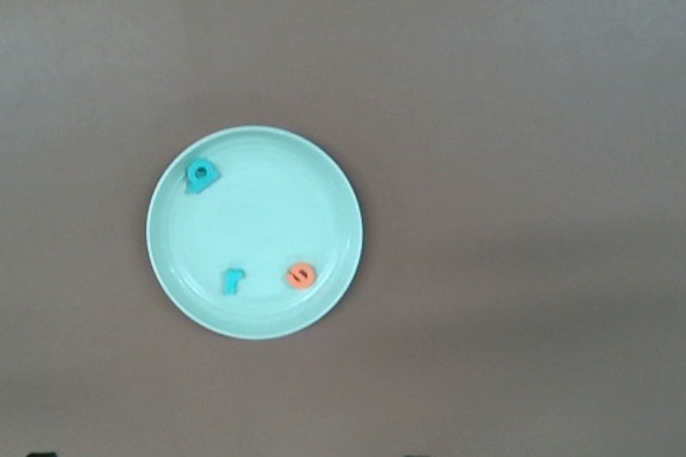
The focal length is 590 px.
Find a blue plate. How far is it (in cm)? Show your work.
Pixel: (252, 205)
Edges: (206, 136), (302, 328)
Size in the image = √((302 - 206)² + (328 - 136)²) = 215 px
True size ≈ 19.9 cm
Distance = focal length × true size / size in the image = 590 × 19.9 / 215 = 54.6 cm
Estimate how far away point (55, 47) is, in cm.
53.0
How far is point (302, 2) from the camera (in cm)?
51.6
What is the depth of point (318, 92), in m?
0.533
